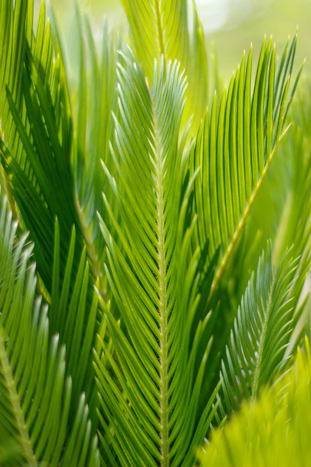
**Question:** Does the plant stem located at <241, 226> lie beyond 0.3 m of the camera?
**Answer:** Yes.

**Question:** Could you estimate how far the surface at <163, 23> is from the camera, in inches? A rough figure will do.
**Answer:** Looks like 29 in.

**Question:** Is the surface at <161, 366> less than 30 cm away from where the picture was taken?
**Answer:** No.

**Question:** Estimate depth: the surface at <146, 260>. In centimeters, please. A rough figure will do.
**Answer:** Roughly 62 cm from the viewpoint.

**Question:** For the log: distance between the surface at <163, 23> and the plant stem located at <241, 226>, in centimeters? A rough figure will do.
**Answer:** I get 23 cm.

